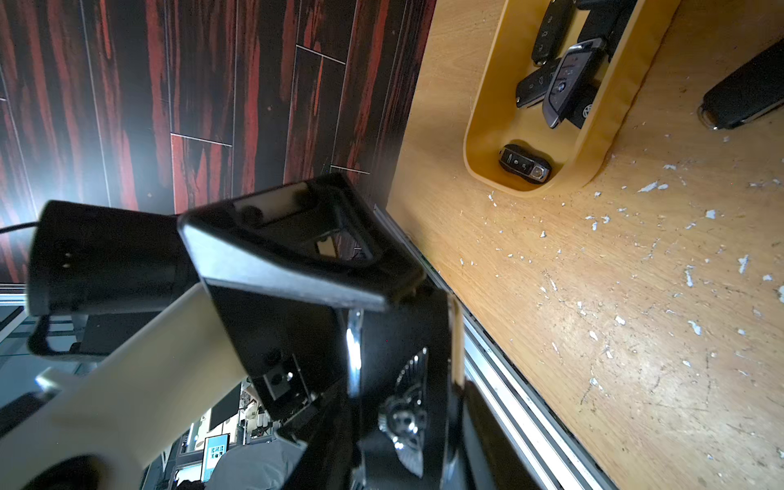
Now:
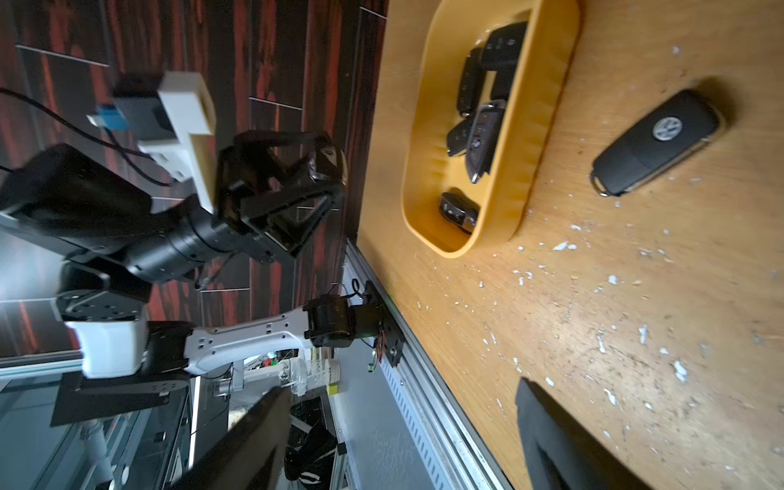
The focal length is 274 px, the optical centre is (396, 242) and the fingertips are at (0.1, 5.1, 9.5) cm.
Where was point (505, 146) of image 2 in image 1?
[613, 77]
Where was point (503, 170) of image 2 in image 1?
[605, 103]
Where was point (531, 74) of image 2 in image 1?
[649, 4]
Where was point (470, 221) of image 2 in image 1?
[539, 169]
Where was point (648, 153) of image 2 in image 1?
[781, 78]
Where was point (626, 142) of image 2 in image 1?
[755, 69]
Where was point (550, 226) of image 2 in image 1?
[637, 168]
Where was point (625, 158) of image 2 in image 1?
[751, 85]
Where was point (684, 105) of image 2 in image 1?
out of view
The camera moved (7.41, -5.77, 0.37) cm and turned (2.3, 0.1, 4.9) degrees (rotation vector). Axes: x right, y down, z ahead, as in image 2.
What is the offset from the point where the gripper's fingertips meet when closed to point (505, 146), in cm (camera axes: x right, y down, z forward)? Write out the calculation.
Same point in image 1: (613, 77)
Lens distortion: small
Without the rotation = (613, 77) rotated by (-2.3, -0.1, -4.9) degrees = (593, 75)
Disparity in x = 593 - 505 = 88 px
Pixels from centre = 593 - 396 = 197 px
Depth = (focal length * move right - pixels from centre * move ahead) / disparity = (274 * 7.41 - 197 * 0.37) / 88 = (2030.34 - 72.89) / 88 = 1957.45 / 88 = 22.2 cm
Right of the camera ≈ 8.9 cm
Down from the camera ≈ -7.3 cm
From the fingertips = (right, down, depth) - fingertips = (8.9, -7.3, 22.2) - (0.1, 5.1, 9.5) = (8.8, -12.4, 12.7) cm
Between the fingers? no
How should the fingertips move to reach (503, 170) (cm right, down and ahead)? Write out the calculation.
Same point in image 1: (605, 103)
Lens distortion: small
Without the rotation = (605, 103) rotated by (-2.3, -0.1, -4.9) degrees = (588, 100)
Disparity in x = 588 - 503 = 85 px
Pixels from centre = 588 - 396 = 192 px
Depth = (focal length * move right - pixels from centre * move ahead) / disparity = (274 * 7.41 - 192 * 0.37) / 85 = (2030.34 - 71.04) / 85 = 1959.3 / 85 = 23.1 cm
Right of the camera ≈ 9.0 cm
Down from the camera ≈ -5.6 cm
From the fingertips = (right, down, depth) - fingertips = (9.0, -5.6, 23.1) - (0.1, 5.1, 9.5) = (8.9, -10.7, 13.6) cm
Between the fingers? no
